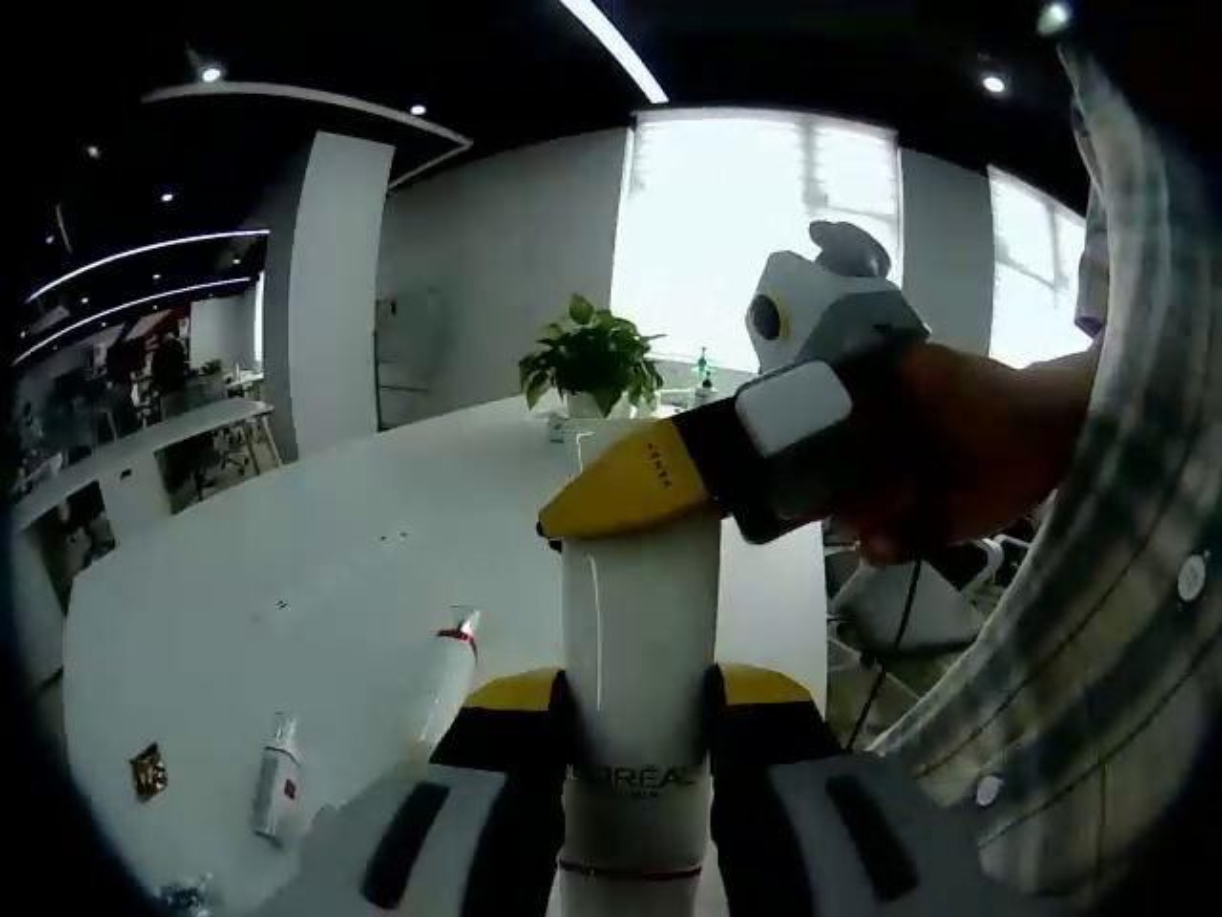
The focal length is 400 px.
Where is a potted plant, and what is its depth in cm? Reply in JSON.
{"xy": [592, 358], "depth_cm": 95.5}
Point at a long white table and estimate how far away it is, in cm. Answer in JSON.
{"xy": [285, 556], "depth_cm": 43.1}
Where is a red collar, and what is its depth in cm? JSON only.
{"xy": [457, 635], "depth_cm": 32.4}
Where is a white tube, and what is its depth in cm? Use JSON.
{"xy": [638, 640], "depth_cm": 10.3}
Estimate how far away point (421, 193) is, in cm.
240.4
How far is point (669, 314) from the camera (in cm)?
220.8
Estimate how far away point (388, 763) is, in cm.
21.7
